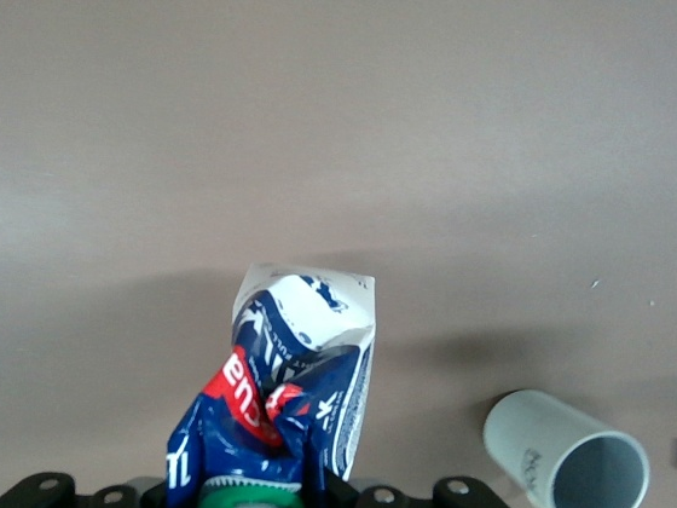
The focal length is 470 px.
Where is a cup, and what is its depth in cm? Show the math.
Position in the image: (580, 471)
Edge pixels: (528, 496), (599, 422)
Size in pixels = √((599 - 528)² + (496 - 422)²) = 103 px
Actual size ≈ 7.8 cm
Distance = focal length · actual size / size in pixels = 470 · 7.8 / 103 = 35.6 cm
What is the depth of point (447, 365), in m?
0.42
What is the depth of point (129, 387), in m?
0.39
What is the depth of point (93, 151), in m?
0.35
